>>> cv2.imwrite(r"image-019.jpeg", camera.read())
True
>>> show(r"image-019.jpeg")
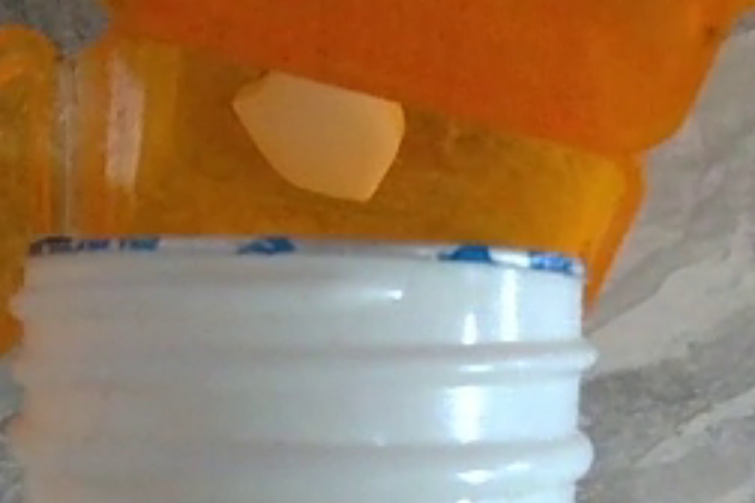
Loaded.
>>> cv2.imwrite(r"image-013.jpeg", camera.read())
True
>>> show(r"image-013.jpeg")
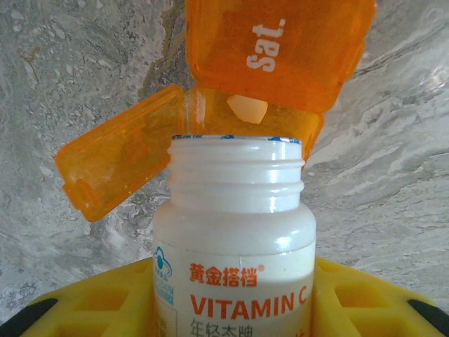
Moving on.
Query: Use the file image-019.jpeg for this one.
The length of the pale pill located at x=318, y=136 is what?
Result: 0.010 m.
